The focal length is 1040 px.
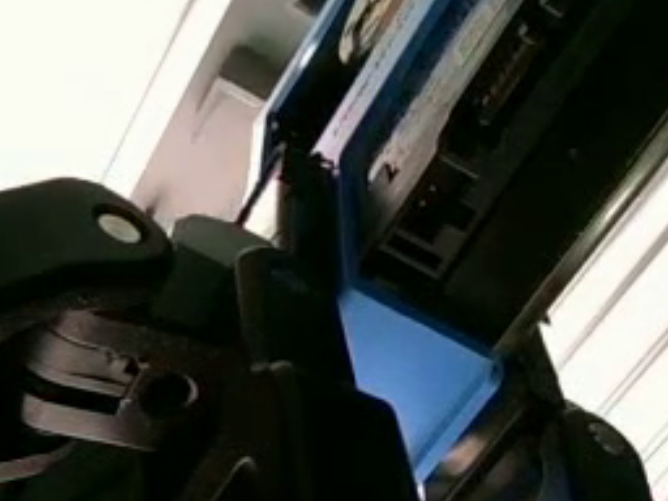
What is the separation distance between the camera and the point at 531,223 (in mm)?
132

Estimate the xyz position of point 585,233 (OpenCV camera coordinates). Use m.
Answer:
(0.032, -0.002, 0.131)

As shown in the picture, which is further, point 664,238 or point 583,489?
point 664,238

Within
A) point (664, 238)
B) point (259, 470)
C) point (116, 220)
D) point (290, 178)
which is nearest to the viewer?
point (259, 470)

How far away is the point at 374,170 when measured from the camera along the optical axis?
0.148 m

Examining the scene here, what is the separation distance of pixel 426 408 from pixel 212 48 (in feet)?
1.246

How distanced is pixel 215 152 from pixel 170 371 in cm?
40.4

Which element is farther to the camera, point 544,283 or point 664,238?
point 664,238

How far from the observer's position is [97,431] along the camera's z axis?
0.106m

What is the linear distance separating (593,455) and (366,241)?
0.040m

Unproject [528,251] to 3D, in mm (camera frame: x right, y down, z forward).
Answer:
(25, 0, 132)

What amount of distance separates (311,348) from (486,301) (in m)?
0.034

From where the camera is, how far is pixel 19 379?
0.340 ft

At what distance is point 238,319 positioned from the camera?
0.113 metres

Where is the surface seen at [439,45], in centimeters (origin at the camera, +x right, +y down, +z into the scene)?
(1.4, -2.8, 14.4)

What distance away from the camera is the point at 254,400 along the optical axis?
0.096m

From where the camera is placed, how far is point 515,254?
0.435ft

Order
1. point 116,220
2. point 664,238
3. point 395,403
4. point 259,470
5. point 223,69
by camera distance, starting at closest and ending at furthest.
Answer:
point 259,470 < point 116,220 < point 395,403 < point 223,69 < point 664,238

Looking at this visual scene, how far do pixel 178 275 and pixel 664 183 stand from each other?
1.443 feet

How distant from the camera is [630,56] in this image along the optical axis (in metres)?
0.125

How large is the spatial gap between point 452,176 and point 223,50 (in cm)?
37.3

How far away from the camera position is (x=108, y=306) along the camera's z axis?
107 mm

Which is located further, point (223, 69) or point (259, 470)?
point (223, 69)
